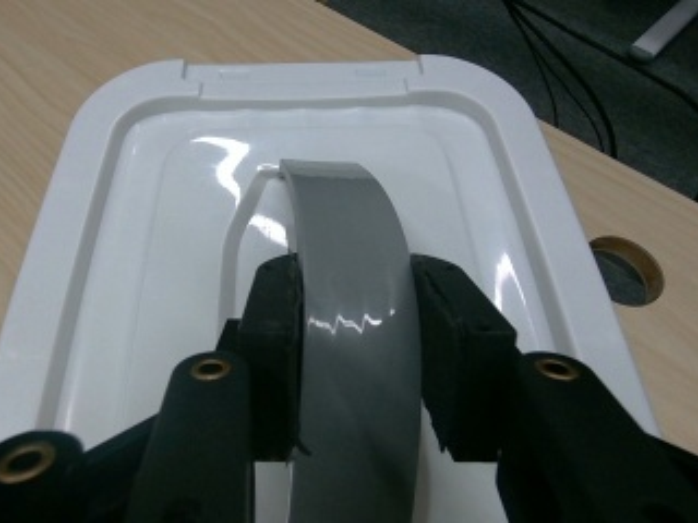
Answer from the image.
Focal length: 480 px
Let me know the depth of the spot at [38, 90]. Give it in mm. 348 mm.
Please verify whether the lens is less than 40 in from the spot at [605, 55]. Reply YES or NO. NO.
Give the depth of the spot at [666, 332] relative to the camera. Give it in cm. 28.8 cm.
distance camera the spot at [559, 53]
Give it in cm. 141.0 cm.
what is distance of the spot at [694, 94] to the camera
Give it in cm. 134.5 cm.
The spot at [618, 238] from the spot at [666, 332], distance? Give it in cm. 6.5 cm.
